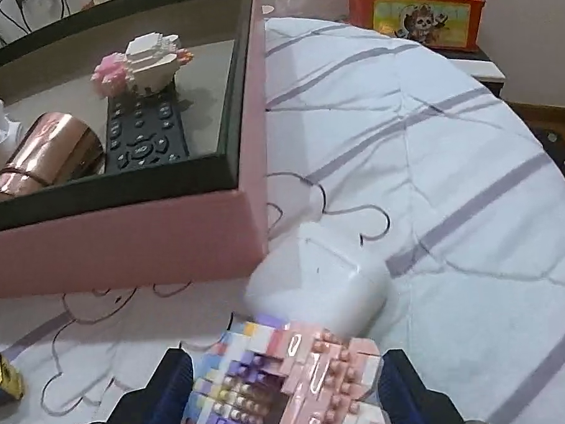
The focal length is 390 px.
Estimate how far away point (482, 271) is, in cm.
13.3
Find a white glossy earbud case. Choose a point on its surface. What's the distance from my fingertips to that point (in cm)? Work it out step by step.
Where the fingertips would meet: at (286, 368), depth ≈ 12.9 cm
White glossy earbud case: at (321, 283), depth ≈ 12.2 cm
Forward = object depth - fingertip depth = 12.2 - 12.9 = -0.7 cm
Right of the fingertips ≈ 1.1 cm
Down from the fingertips ≈ -3.0 cm
Distance = sqrt(forward^2 + right^2 + down^2) = sqrt((-0.7)^2 + 1.1^2 + (-3.0)^2) = 3.3 cm
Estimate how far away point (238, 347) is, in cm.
10.7
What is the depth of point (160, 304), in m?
0.145
